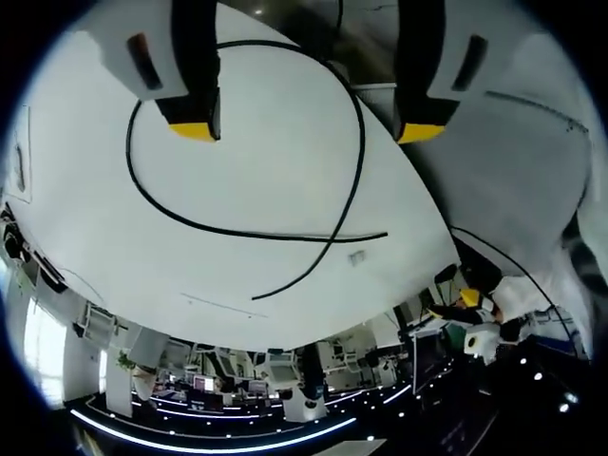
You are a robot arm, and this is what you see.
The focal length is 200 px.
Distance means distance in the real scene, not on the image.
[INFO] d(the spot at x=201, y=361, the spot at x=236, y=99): 344.5 cm
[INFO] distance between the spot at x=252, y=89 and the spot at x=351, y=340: 517.1 cm
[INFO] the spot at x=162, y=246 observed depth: 31.3 cm
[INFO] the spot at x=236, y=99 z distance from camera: 17.5 cm
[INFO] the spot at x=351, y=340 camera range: 425.9 cm
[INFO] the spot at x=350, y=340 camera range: 425.7 cm
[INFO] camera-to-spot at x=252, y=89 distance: 17.1 cm
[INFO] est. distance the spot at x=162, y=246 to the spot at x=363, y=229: 38.1 cm
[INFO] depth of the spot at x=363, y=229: 35.4 cm
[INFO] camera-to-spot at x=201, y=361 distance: 229.4 cm
